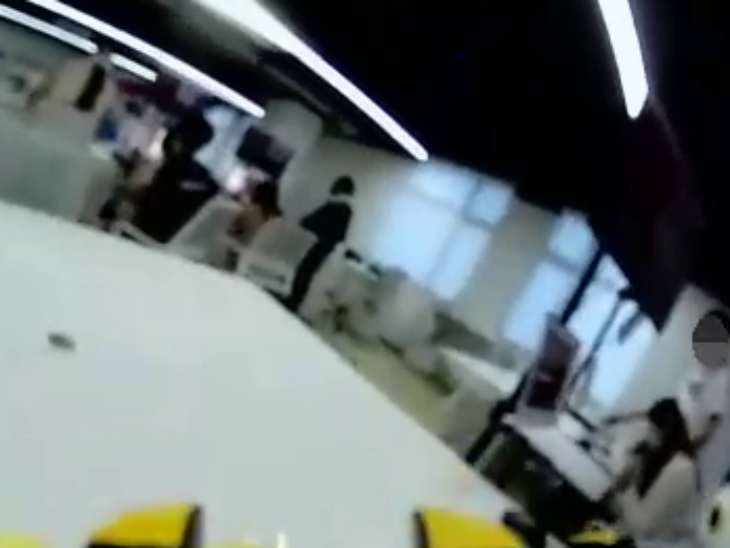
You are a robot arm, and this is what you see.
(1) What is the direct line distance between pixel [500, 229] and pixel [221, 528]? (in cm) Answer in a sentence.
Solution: The straight-line distance between pixel [500, 229] and pixel [221, 528] is 484.0 centimeters.
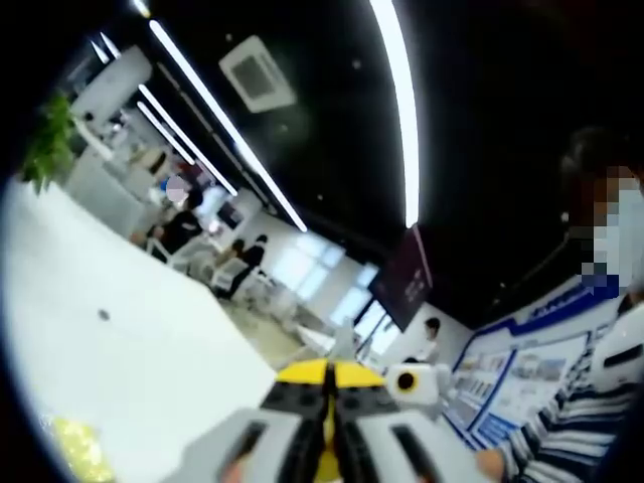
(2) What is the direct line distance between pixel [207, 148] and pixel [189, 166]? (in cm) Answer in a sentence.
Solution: The straight-line distance between pixel [207, 148] and pixel [189, 166] is 291.5 centimeters.
